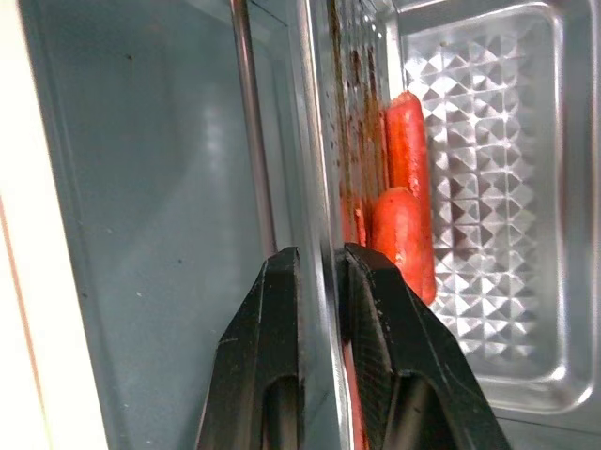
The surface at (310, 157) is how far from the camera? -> About 8.9 cm.
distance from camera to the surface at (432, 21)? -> About 21.8 cm.
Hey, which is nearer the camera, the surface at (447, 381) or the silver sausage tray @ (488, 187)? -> The surface at (447, 381).
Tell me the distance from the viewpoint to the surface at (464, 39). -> About 21.6 cm.
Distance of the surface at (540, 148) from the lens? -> About 20.6 cm.
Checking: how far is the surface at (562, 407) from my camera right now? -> About 20.3 cm.
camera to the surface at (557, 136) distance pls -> About 20.0 cm.
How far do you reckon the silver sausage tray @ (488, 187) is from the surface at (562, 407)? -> About 12.9 cm.
